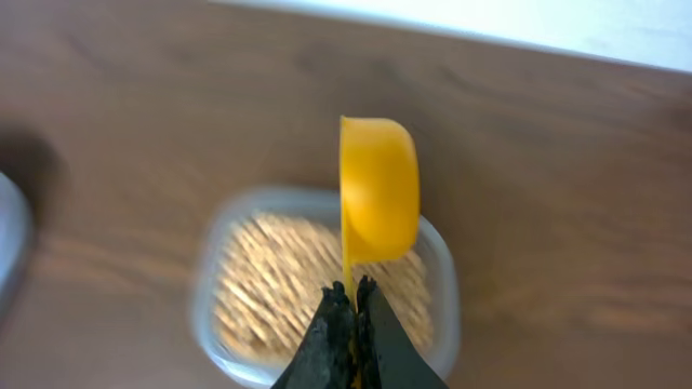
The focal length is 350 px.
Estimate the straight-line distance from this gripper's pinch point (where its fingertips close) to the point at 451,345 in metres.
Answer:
0.151

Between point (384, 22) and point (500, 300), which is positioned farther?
point (384, 22)

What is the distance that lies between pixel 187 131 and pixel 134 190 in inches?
2.91

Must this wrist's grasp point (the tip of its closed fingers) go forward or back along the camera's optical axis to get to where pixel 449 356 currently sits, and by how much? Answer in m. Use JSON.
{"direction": "forward", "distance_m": 0.119}

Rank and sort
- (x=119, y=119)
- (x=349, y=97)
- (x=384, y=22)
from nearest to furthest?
(x=119, y=119) → (x=349, y=97) → (x=384, y=22)

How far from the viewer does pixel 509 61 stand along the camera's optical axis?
45.9 cm

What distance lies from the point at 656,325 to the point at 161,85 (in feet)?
1.744

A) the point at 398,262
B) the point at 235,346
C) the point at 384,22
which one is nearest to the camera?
the point at 235,346

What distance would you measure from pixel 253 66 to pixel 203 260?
219mm

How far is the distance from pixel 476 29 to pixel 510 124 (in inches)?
5.59

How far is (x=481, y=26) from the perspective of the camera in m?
0.449

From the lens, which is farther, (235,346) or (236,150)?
(236,150)

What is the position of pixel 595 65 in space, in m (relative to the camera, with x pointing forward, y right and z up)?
(0.484, 0.352, 0.178)

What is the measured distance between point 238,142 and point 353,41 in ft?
0.645

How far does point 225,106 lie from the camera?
0.357 meters

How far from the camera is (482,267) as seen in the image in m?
0.323

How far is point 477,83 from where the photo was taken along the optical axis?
0.431m

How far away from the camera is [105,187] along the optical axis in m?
0.301

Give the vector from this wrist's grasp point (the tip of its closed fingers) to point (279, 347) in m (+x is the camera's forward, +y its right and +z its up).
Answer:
(0.124, -0.039, -0.062)

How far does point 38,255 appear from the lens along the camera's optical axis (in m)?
0.269

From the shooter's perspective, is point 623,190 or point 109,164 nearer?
point 109,164

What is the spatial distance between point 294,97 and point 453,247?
223mm

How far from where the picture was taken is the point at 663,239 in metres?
0.371

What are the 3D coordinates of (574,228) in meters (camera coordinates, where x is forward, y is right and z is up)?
(0.360, 0.240, -0.037)

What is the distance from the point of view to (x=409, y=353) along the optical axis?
6.3cm

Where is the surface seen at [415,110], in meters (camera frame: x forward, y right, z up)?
(0.396, 0.082, 0.093)

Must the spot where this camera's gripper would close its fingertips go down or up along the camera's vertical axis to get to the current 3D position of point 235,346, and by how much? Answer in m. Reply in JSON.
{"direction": "down", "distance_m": 0.055}
